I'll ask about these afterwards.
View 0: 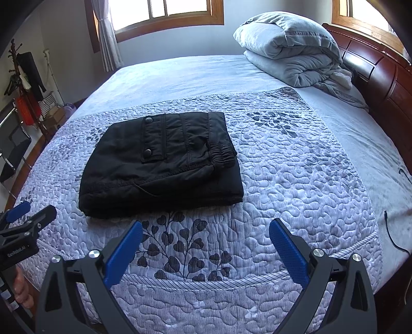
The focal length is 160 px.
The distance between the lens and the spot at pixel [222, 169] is 0.258m.
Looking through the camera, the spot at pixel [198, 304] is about 0.191m away.
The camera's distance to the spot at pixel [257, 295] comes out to 0.193m.
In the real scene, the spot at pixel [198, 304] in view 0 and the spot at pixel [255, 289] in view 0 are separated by 0.097m, point to point.
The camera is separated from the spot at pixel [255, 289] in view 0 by 0.200m.
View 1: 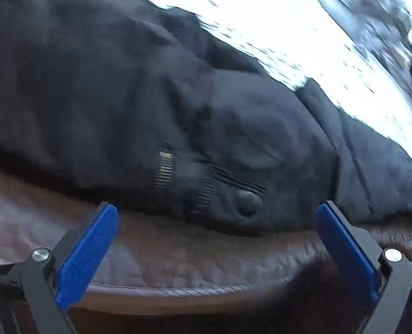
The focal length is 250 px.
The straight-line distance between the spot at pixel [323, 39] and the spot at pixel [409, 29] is 0.863m.
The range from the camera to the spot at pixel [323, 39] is 0.689m.
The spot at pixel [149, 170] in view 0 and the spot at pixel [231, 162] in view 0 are 0.143m apart.
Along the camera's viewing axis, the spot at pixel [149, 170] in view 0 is 0.269m out.
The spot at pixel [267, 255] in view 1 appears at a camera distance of 0.229m.
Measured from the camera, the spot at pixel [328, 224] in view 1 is 0.097m away.
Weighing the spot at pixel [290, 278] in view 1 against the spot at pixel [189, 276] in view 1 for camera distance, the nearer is the spot at pixel [189, 276] in view 1.
